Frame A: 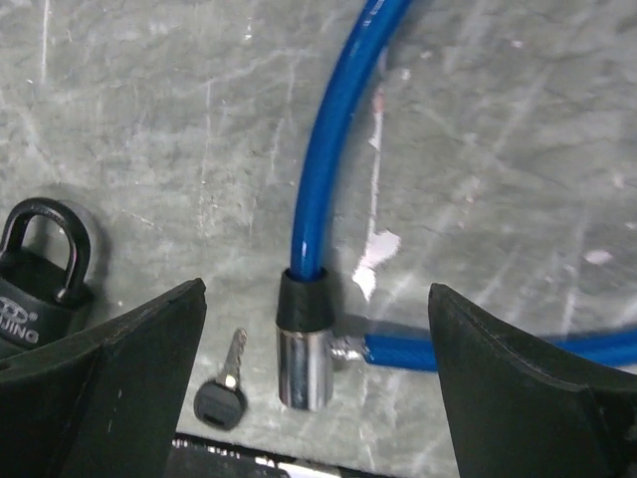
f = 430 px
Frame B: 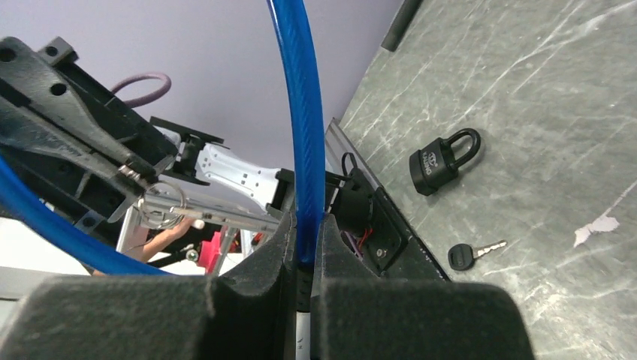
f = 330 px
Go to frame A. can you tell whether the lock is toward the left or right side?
Left.
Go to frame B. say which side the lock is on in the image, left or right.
Right.
